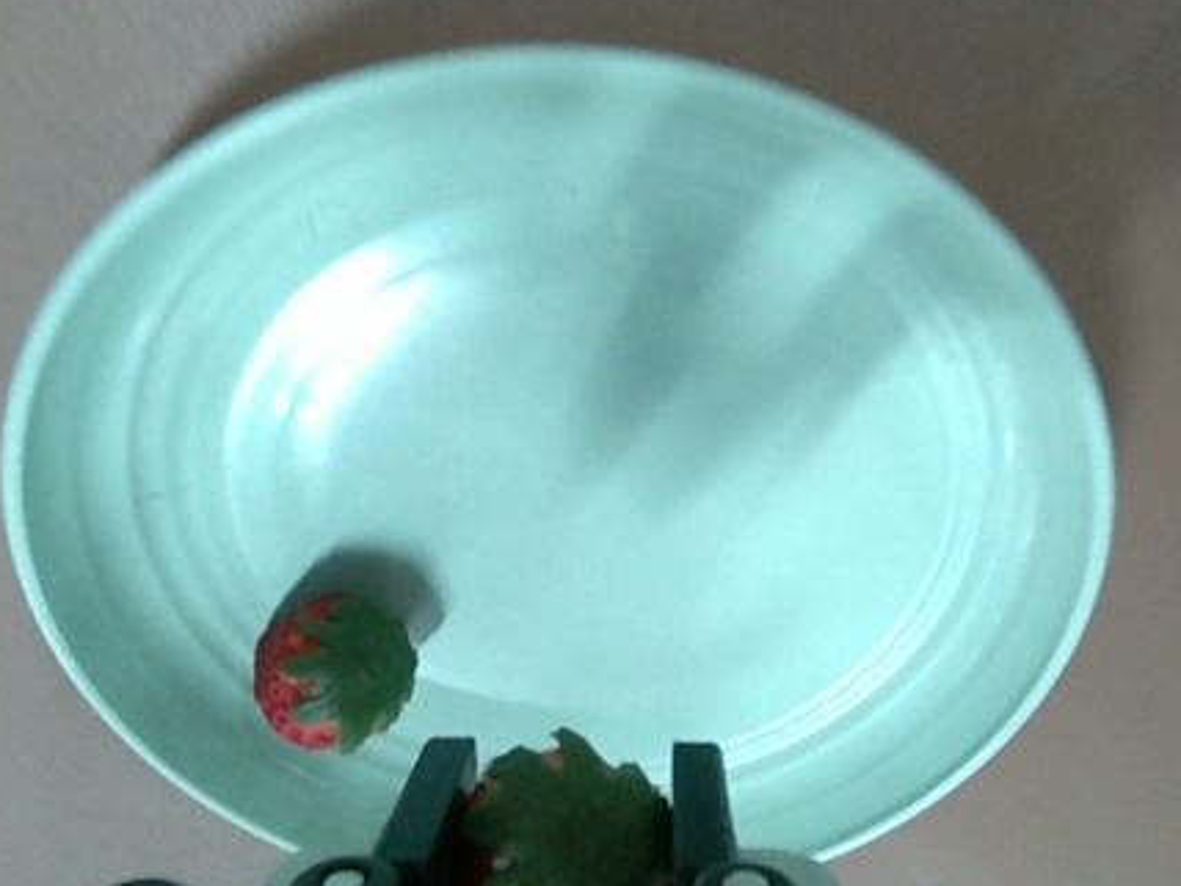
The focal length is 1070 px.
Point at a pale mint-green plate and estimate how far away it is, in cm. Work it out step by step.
Position in the image: (602, 354)
Opposite edges: (4, 440), (1110, 457)
Apparent size = √((1110 - 4)² + (457 - 440)²) = 1106 px
True size ≈ 18.7 cm
Depth = focal length · true size / apparent size = 1070 · 18.7 / 1106 = 18.1 cm
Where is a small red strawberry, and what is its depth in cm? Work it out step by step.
Position in the image: (338, 658)
Opposite edges: (263, 710), (406, 638)
Apparent size = √((406 - 263)² + (710 - 638)²) = 160 px
True size ≈ 3.1 cm
Depth = focal length · true size / apparent size = 1070 · 3.1 / 160 = 20.7 cm
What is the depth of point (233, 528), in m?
0.217
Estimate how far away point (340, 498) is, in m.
0.215
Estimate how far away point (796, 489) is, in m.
0.215
